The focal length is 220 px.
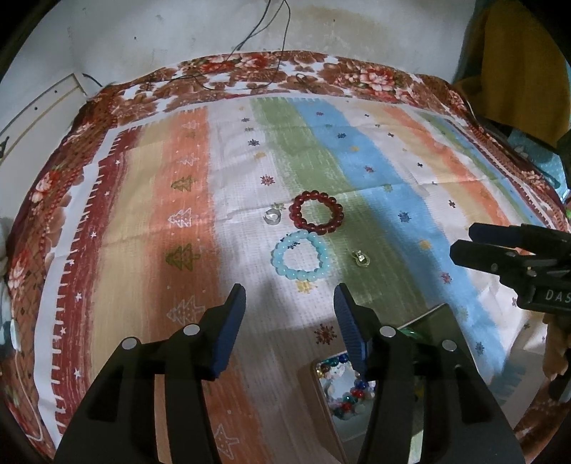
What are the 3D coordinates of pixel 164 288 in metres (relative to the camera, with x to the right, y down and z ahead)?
(-0.140, 0.059, 0.212)

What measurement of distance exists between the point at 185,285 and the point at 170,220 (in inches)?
4.09

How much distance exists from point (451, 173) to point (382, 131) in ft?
0.677

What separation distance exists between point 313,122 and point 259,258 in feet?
1.211

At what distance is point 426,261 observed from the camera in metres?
0.263

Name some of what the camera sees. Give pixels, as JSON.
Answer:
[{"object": "red bead bracelet", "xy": [316, 213]}, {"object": "metal tin", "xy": [323, 403]}, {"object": "small silver ring", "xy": [272, 216]}, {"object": "mustard-coloured fabric", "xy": [517, 64]}, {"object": "pale blue bead bracelet", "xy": [301, 258]}]

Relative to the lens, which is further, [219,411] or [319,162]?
[319,162]

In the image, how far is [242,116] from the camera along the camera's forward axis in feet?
1.488

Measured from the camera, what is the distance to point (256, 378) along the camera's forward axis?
0.169 m

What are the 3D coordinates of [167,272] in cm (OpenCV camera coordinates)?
(-14.2, 4.2, 22.5)

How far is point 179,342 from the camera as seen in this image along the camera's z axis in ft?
0.222

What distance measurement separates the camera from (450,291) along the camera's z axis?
23.4 centimetres

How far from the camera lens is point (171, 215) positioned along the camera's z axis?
10.83 inches

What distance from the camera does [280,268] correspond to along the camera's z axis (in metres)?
0.242

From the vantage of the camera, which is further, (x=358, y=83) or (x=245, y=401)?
(x=358, y=83)

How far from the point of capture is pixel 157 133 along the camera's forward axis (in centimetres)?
40.6

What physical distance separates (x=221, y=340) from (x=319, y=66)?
977 mm
